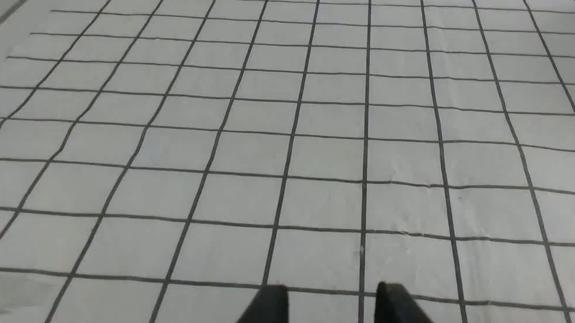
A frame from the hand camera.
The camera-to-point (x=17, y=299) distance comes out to 264 millimeters.
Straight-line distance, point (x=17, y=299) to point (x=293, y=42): 290 millimeters.
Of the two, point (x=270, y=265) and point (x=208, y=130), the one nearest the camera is point (x=270, y=265).
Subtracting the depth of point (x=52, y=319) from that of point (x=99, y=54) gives 194 millimeters.
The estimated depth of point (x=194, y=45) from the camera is 457 millimeters.
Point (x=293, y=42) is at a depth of 454 millimeters.
